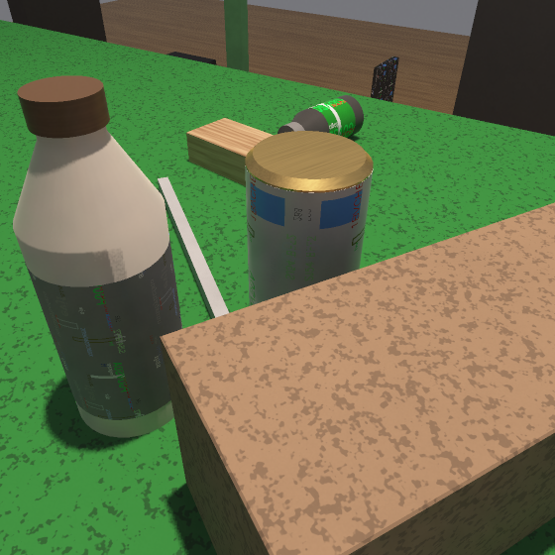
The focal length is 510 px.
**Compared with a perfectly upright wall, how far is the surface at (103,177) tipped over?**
28 degrees

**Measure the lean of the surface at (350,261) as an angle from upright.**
0 degrees

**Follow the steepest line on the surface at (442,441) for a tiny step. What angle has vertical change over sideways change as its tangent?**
0 degrees

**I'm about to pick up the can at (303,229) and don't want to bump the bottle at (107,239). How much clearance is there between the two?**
4.6 centimetres

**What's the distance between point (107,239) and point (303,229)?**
9.6 centimetres

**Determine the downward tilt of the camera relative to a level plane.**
38 degrees

